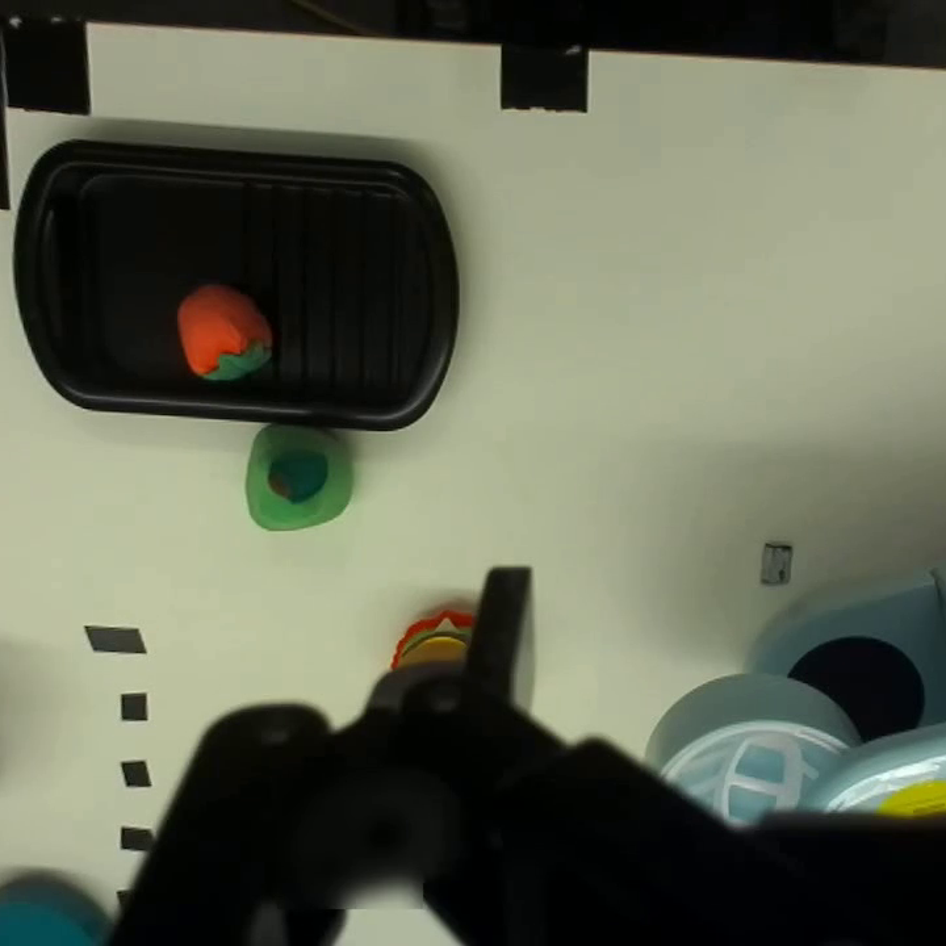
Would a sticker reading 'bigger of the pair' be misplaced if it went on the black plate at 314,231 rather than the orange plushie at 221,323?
no
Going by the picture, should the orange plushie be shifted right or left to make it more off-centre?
left
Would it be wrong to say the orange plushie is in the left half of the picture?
no
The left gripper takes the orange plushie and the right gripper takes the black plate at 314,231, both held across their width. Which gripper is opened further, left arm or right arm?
right arm
